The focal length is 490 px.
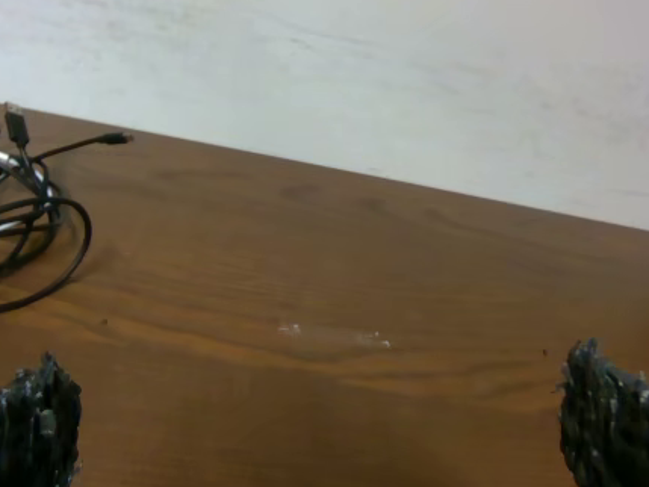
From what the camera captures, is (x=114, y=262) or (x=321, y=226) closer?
(x=114, y=262)

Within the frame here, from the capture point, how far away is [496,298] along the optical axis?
44.0 centimetres

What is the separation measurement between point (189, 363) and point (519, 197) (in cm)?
49.7

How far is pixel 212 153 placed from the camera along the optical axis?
589 millimetres

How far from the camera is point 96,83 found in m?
0.568

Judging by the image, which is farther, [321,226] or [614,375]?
[321,226]

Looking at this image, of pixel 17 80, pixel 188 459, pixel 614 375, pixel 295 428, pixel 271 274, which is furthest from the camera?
pixel 17 80

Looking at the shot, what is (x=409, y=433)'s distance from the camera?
0.301m

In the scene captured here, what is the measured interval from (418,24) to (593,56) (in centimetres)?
20.3

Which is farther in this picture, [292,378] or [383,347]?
[383,347]

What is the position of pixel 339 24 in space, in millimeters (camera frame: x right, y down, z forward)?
(16, -242, 537)

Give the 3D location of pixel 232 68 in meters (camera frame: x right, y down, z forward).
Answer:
(-0.107, -0.202, 0.560)

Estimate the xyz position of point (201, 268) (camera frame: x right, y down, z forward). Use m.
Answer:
(-0.100, 0.020, 0.399)

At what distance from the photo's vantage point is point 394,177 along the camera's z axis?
631 mm

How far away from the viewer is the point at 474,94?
1.894 ft

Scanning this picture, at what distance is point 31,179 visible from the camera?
39.1 cm

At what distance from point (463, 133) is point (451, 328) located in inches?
11.79

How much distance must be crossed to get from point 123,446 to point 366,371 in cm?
15.8

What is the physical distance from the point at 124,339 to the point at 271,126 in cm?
35.2

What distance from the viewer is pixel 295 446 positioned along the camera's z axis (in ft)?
0.916

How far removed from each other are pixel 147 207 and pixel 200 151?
14.9 cm

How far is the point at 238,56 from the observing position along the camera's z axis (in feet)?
1.815

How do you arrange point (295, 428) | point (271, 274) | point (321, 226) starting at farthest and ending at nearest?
point (321, 226) → point (271, 274) → point (295, 428)
